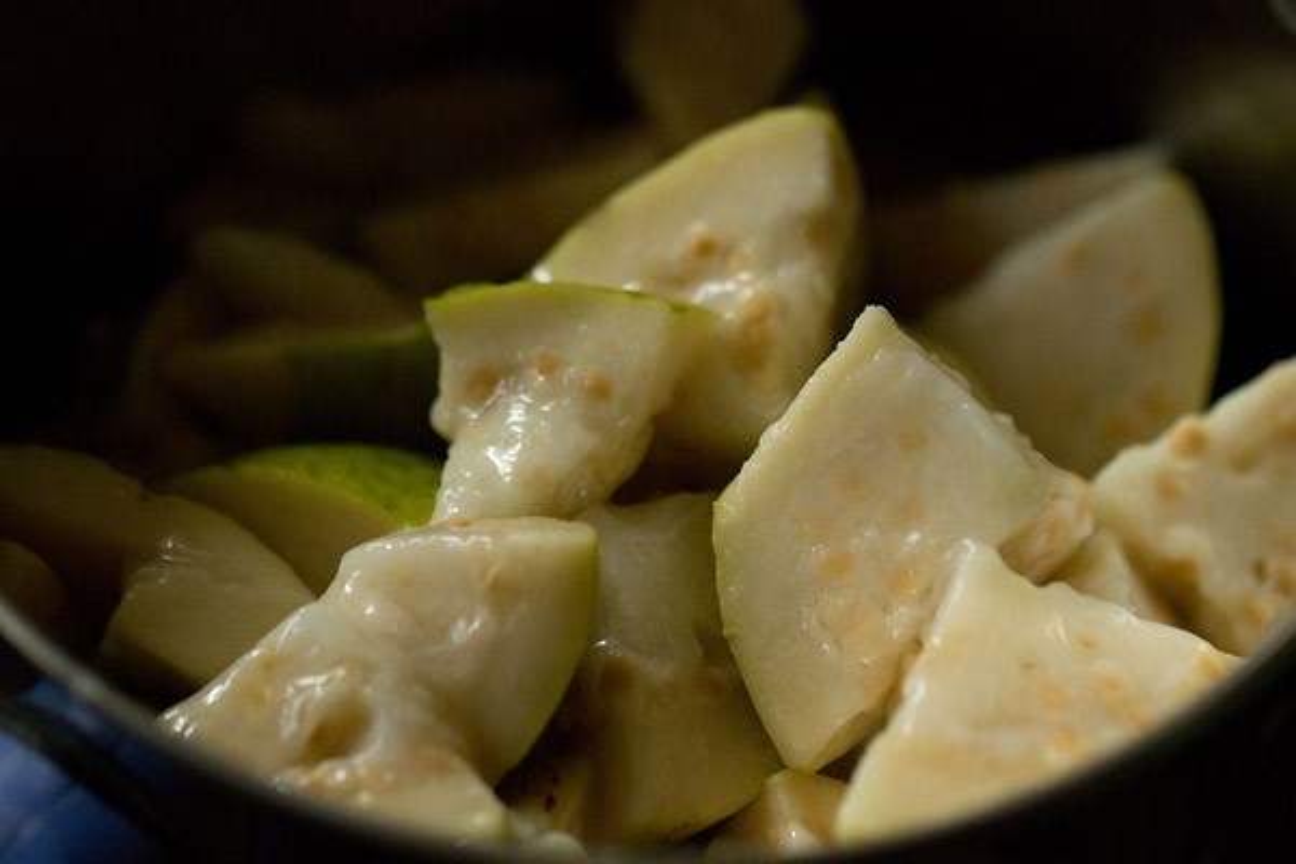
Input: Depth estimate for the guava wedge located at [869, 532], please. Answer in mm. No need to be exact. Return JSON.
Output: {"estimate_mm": 262}
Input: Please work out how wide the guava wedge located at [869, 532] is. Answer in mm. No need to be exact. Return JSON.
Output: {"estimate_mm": 32}
